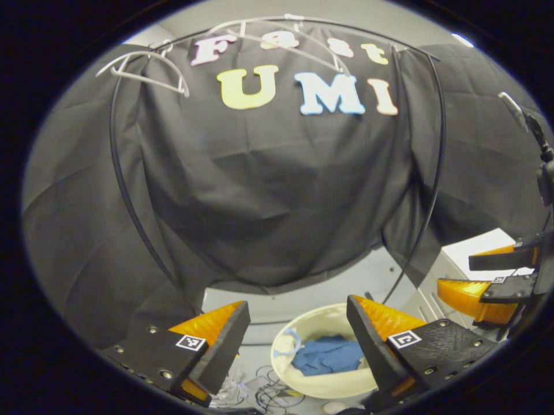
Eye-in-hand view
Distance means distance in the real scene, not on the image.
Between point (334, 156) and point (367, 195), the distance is 271 mm.
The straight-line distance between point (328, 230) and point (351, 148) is 446 mm.
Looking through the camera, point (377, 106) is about 702 mm away.
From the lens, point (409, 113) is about 691 mm away.
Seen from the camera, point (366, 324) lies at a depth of 81 mm.
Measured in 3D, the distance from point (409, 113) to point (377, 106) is 222 mm.
